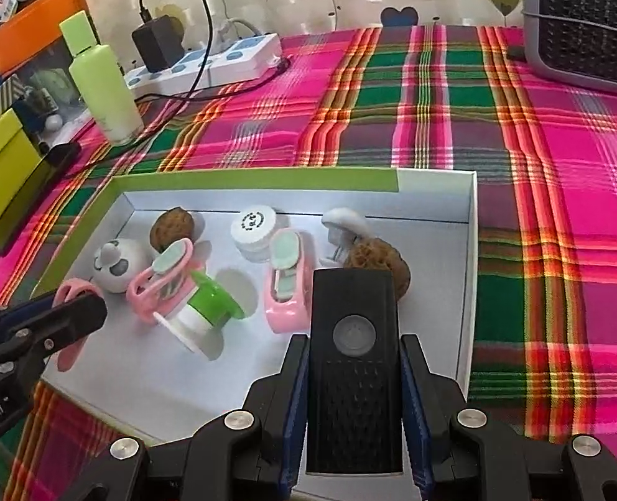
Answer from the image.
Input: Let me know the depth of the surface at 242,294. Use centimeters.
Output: Approx. 19.5 centimeters
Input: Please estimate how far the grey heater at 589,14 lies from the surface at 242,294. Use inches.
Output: Approx. 12.5 inches
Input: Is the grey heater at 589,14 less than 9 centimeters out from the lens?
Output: No
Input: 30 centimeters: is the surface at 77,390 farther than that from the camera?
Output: No
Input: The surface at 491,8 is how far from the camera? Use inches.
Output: Approx. 14.5 inches
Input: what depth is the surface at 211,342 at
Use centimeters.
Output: Approx. 17.0 centimeters
